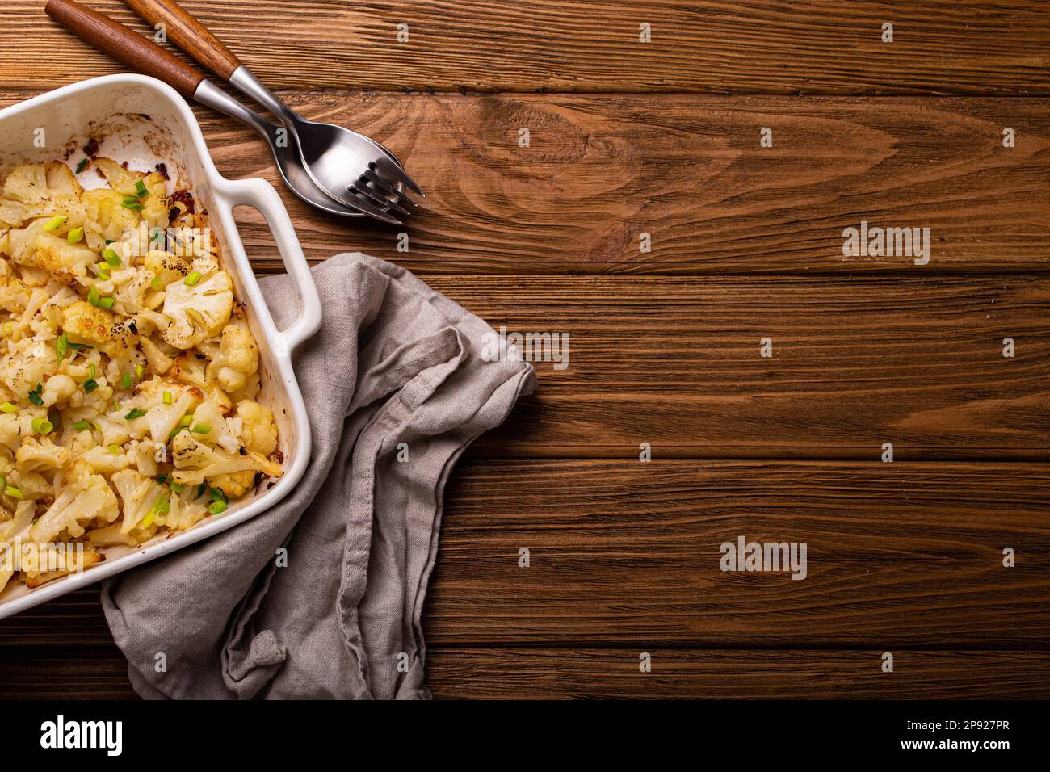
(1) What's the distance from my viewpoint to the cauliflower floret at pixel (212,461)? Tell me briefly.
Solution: Maybe 0.524 metres.
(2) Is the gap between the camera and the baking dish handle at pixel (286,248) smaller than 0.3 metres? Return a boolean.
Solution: False
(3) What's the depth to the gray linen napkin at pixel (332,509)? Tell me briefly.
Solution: 0.579 metres, roughly.
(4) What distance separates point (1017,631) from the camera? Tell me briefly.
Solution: 0.610 metres, roughly.
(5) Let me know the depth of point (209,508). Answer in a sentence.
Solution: It's roughly 0.538 metres from the lens.
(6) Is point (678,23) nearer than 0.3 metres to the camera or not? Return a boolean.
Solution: False
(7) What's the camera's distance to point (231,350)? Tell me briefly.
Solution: Approximately 0.531 metres.
